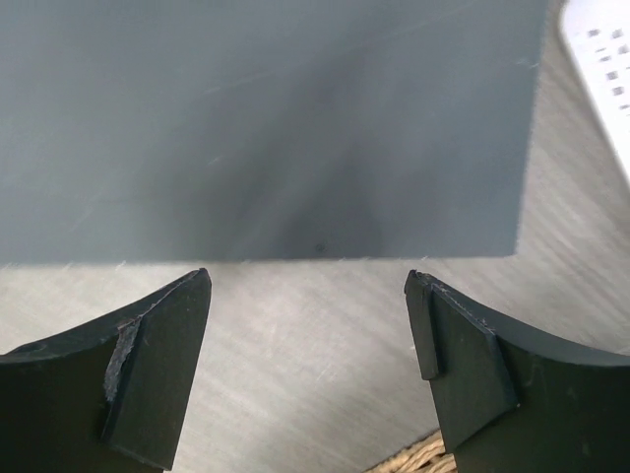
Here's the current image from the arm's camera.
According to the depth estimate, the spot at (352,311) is 9.3 inches from the camera.
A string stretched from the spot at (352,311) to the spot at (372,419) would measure 3.1 inches.
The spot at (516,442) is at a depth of 2.9 inches.
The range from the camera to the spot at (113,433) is 3.1 inches.
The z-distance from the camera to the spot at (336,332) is 9.3 inches.
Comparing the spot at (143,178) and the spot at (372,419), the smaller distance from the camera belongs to the spot at (143,178).
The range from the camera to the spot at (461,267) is 9.4 inches.
